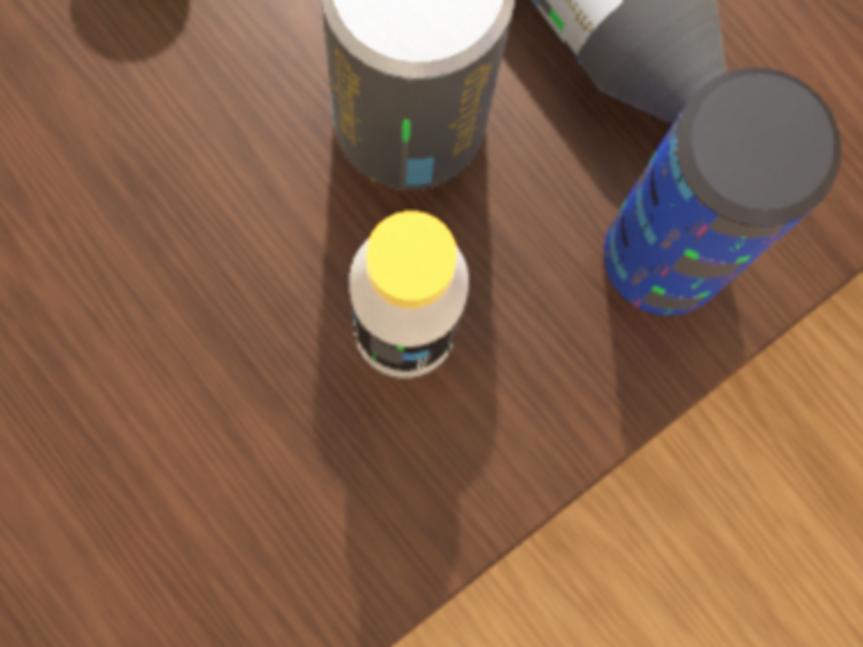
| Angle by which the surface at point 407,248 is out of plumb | 90 degrees |
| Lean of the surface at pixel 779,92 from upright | 89 degrees |
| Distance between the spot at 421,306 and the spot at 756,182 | 11.4 cm |
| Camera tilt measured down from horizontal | 77 degrees |
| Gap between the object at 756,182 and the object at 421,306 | 6.7 cm |
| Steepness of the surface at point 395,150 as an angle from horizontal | 90 degrees |
